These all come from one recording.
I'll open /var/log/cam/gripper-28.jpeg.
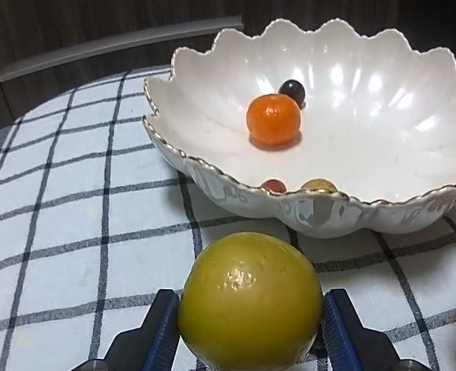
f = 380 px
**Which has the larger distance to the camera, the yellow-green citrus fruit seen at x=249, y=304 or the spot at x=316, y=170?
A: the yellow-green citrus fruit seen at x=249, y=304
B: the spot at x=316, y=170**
B

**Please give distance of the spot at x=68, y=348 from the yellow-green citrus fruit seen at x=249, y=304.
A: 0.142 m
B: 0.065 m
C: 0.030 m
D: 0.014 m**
A

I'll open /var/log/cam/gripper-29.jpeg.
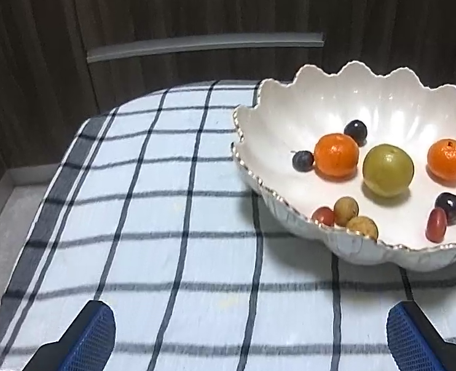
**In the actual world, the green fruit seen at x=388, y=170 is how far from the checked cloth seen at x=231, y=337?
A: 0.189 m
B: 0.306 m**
A

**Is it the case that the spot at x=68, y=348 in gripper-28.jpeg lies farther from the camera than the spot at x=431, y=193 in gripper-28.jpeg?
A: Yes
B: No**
A

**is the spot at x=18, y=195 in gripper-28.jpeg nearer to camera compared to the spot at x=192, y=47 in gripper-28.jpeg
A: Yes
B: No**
A

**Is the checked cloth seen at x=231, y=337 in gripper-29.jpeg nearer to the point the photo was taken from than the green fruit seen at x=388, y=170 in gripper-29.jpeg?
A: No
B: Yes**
B

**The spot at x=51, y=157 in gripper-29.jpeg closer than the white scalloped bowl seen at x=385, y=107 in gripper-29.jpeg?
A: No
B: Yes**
A

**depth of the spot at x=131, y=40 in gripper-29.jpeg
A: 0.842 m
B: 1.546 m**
A

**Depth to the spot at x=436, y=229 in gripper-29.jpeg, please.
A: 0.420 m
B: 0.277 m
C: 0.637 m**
B

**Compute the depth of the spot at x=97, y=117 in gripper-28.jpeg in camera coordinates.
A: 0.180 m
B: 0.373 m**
B

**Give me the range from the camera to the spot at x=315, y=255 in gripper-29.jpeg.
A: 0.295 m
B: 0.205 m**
A

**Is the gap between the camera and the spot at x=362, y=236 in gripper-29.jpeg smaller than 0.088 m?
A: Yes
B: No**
B

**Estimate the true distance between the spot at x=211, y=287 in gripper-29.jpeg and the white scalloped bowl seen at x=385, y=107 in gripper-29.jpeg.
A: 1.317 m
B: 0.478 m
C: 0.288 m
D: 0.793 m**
C

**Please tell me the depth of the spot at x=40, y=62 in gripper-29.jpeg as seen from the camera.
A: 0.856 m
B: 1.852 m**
A

